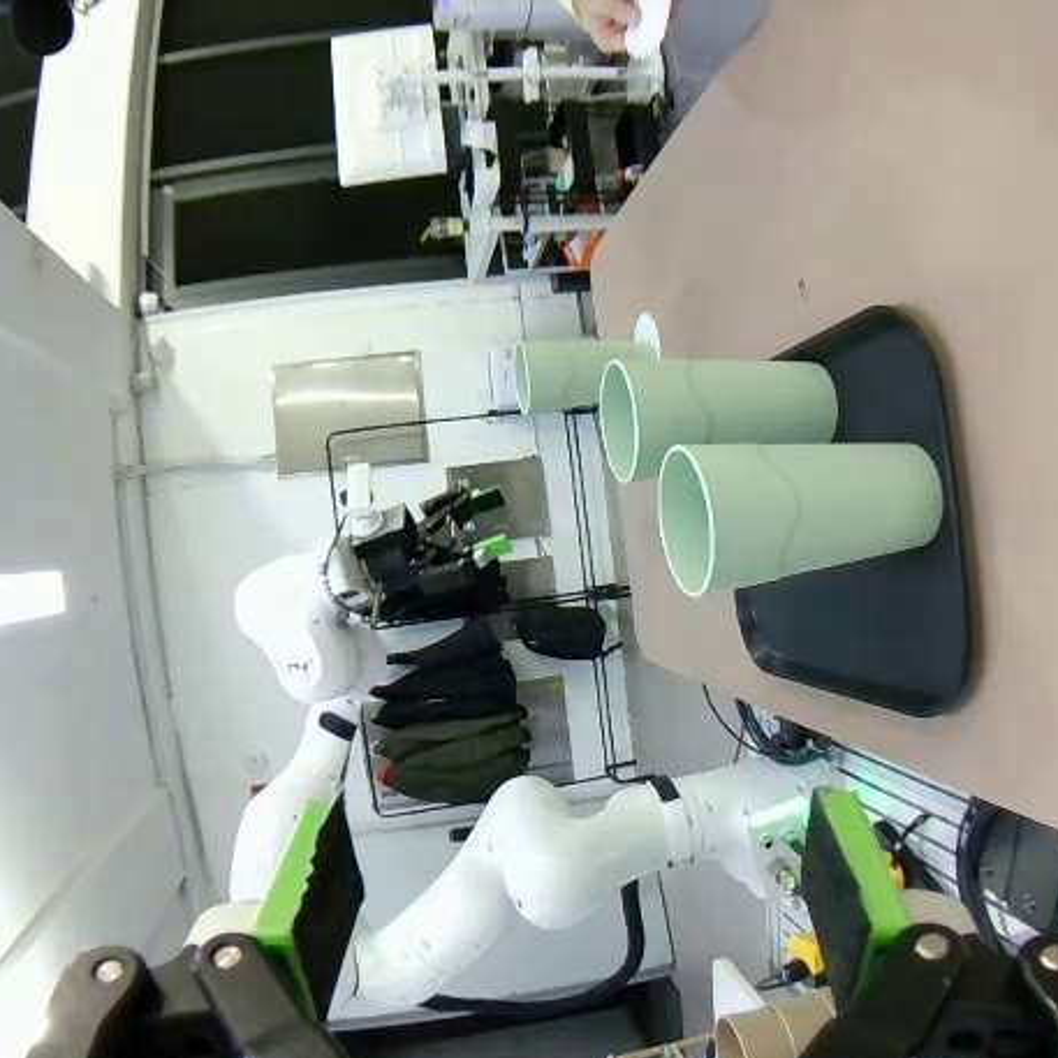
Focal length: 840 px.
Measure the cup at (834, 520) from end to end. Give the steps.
Real span ~ 17.2 cm
Edges: (660, 520), (941, 520)
Span in the image = 941 - 660 = 281 px
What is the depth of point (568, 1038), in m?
4.72
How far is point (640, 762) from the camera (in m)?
4.39
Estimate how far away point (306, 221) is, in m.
4.06
